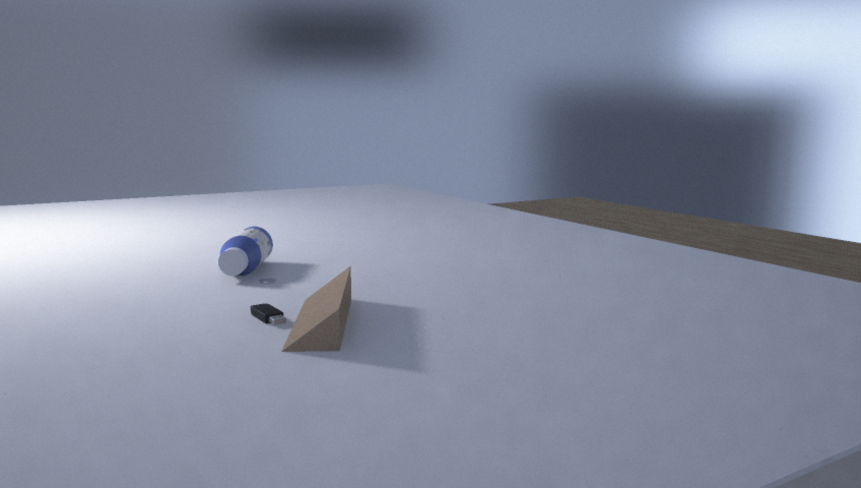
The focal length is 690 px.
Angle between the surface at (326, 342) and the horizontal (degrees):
90
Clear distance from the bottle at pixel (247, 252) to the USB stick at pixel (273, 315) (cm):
11.9
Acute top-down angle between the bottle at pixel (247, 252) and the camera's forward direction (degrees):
0
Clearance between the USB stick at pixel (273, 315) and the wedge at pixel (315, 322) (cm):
0.7
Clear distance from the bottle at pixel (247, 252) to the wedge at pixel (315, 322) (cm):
10.6
